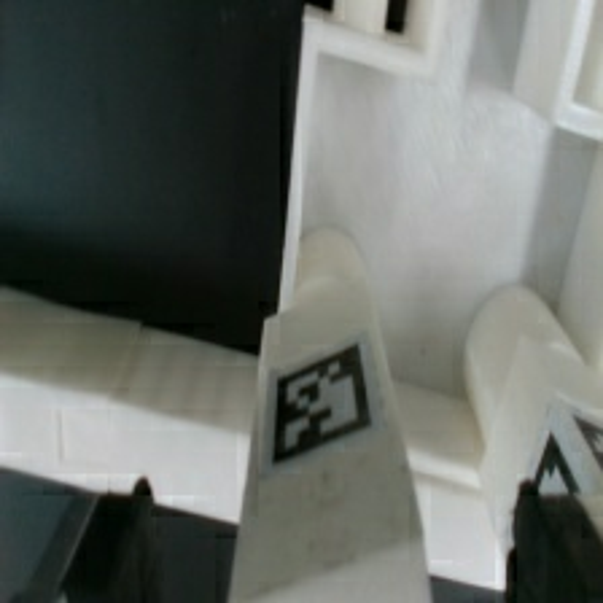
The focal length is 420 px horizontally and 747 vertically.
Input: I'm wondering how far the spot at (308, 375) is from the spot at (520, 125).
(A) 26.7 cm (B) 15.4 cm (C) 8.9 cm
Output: (C)
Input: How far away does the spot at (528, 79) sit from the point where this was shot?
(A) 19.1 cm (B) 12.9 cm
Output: (B)
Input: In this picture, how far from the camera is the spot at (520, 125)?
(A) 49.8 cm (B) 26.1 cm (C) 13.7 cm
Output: (C)
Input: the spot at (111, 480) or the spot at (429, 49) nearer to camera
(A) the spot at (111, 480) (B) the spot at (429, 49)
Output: (B)
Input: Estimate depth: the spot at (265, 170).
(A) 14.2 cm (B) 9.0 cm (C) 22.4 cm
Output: (A)
